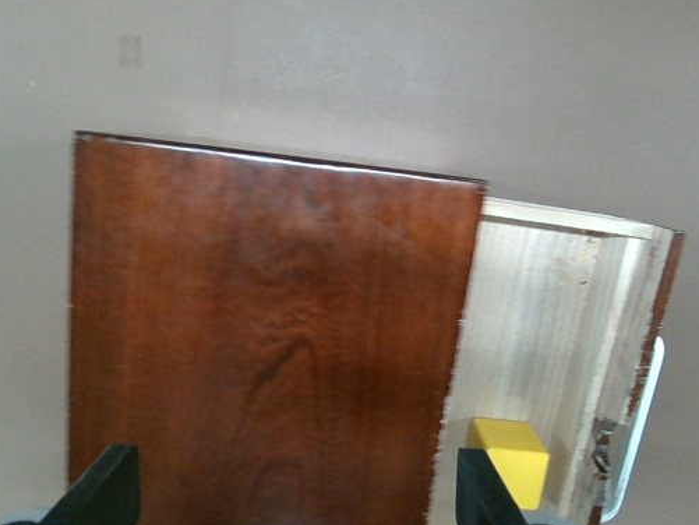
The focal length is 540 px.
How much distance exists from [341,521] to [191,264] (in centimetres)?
20.5

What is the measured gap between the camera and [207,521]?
378 millimetres

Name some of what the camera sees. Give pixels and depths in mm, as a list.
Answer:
- yellow block (509, 453): 405 mm
- drawer (537, 321): 436 mm

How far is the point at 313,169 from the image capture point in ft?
1.08

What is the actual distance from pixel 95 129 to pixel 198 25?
14.6cm

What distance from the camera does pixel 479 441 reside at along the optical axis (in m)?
0.42

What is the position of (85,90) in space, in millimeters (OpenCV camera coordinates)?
(-261, -171, 522)

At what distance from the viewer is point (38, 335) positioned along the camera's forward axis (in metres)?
0.57

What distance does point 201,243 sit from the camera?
0.34 metres

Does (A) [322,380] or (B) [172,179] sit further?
(A) [322,380]

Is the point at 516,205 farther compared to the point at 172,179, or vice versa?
the point at 516,205

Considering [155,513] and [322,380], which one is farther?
[155,513]

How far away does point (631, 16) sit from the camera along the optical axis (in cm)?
50.1

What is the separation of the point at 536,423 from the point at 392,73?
0.34 meters

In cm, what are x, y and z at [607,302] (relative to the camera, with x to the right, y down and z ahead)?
(19.1, 2.9, 40.5)

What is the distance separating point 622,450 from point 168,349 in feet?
1.08

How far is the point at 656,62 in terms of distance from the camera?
0.51m

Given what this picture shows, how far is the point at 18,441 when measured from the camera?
601 mm
